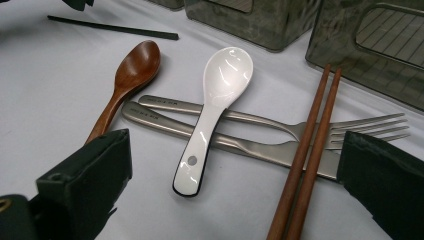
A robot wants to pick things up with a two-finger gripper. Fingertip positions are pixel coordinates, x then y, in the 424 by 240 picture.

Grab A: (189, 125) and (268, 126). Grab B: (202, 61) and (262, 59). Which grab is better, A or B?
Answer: A

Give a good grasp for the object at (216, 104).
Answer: [[191, 95], [257, 99]]

